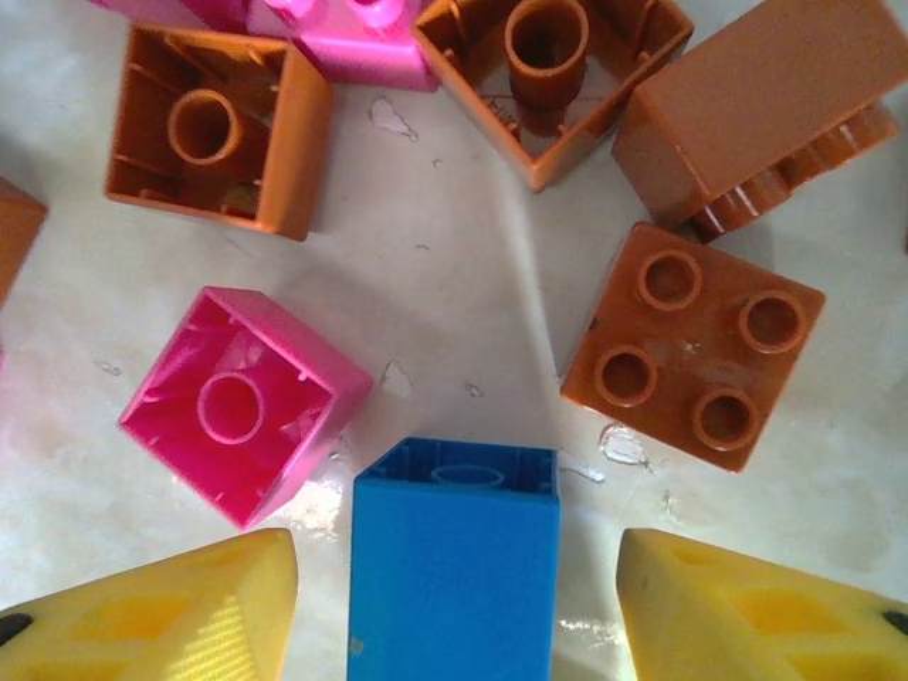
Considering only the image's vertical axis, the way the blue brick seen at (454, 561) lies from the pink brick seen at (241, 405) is down.
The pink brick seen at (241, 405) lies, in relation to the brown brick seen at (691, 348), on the left side of it in the image.
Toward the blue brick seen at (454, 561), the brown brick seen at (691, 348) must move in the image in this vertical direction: down.
